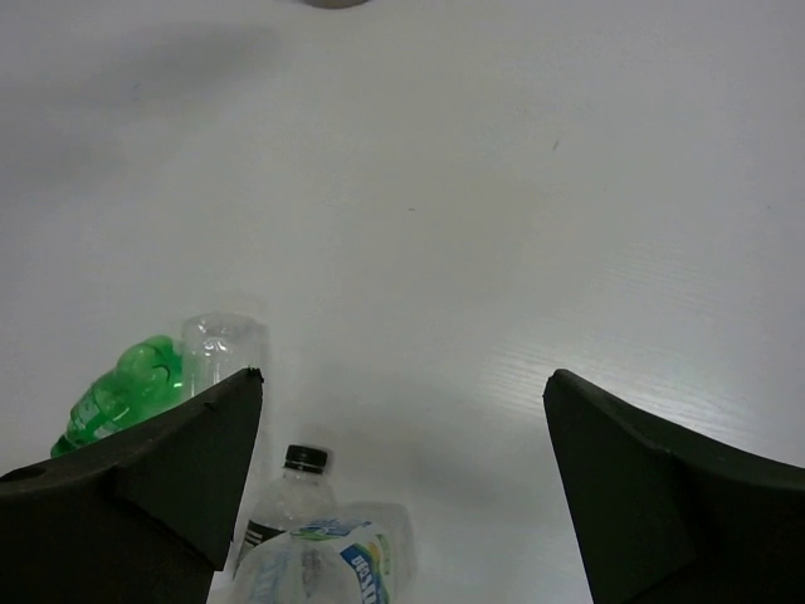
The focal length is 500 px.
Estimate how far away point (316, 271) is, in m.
0.448
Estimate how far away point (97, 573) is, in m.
0.069
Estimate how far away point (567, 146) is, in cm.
41.3
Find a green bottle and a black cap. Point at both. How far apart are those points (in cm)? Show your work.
Green bottle: pixel (141, 389), depth ≈ 40.8 cm
Black cap: pixel (299, 458), depth ≈ 38.3 cm
Gap in the image plane ≈ 14.6 cm
Depth gap = 40.8 - 38.3 = 2.5 cm
Straight-line distance = √(gap in the image plane² + depth gap²) = √(14.6² + 2.5²) = 14.8 cm
